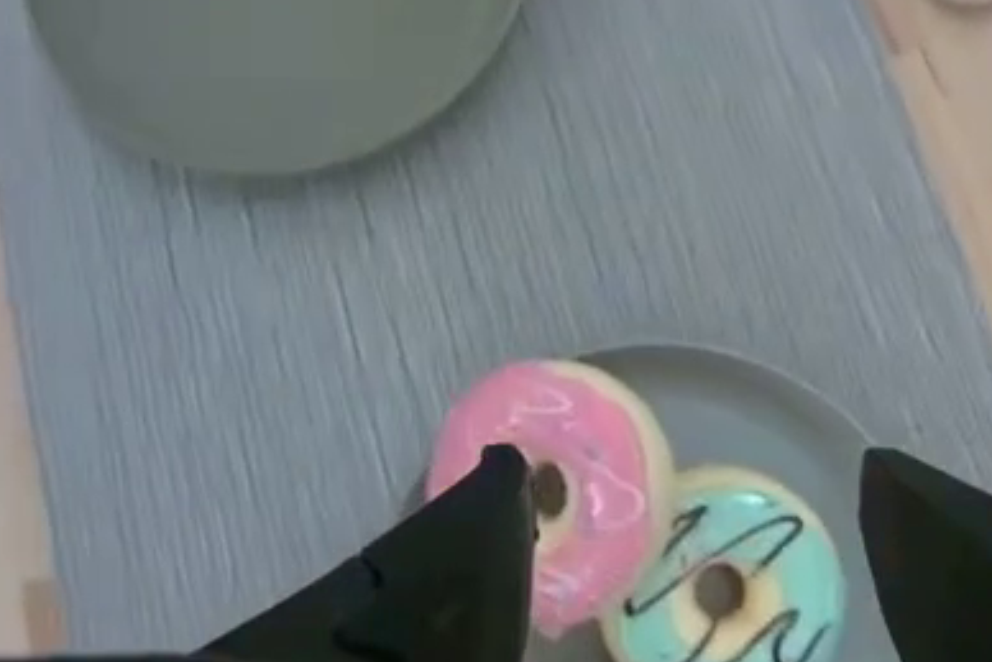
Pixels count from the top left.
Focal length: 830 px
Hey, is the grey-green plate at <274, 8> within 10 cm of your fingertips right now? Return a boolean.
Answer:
false
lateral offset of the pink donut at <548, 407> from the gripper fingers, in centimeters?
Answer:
Probably 3.3 cm to the left.
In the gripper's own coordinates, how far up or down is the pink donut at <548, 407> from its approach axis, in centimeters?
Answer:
It's 5.4 cm down.
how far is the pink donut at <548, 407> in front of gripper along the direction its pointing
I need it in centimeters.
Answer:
13.6 cm forward.
